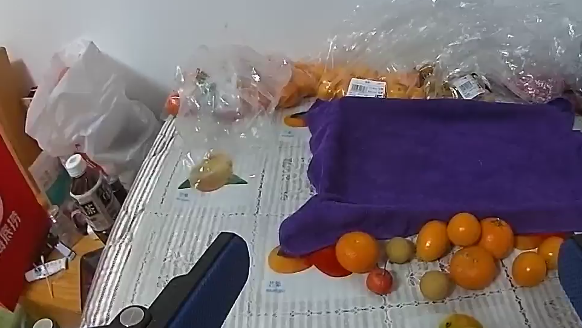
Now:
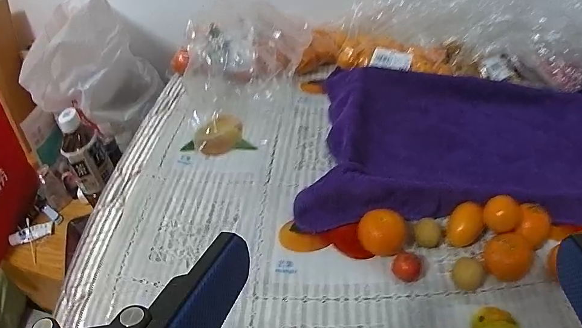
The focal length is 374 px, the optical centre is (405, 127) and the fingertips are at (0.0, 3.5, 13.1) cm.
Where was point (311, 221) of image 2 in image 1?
[295, 246]
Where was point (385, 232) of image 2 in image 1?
[358, 252]
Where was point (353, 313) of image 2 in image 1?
[333, 324]
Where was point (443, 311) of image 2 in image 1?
[413, 319]
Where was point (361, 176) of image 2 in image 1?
[337, 203]
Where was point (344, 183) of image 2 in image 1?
[321, 211]
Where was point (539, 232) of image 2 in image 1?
[503, 243]
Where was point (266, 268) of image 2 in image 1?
[258, 290]
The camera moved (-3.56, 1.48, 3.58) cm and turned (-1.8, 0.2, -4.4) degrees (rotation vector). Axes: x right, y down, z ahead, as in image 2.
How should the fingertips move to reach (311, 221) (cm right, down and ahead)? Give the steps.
Match in image 1: (295, 246)
Lens distortion: too large to triangulate
Estimated depth ~ 30.5 cm
Right of the camera ~ -8.0 cm
Down from the camera ~ 8.0 cm
Offset = (right, down, depth) - fingertips = (-8.0, 8.0, 30.5) - (0.0, 3.5, 13.1) = (-8.0, 4.5, 17.4) cm
If I closed now, would that point be between the fingertips? no
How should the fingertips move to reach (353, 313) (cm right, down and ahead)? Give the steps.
Match in image 1: (333, 324)
Lens distortion: too large to triangulate
Estimated depth ~ 25.1 cm
Right of the camera ~ -3.9 cm
Down from the camera ~ 13.8 cm
Offset = (right, down, depth) - fingertips = (-3.9, 13.8, 25.1) - (0.0, 3.5, 13.1) = (-3.9, 10.3, 12.0) cm
If I closed now, would that point be between the fingertips? no
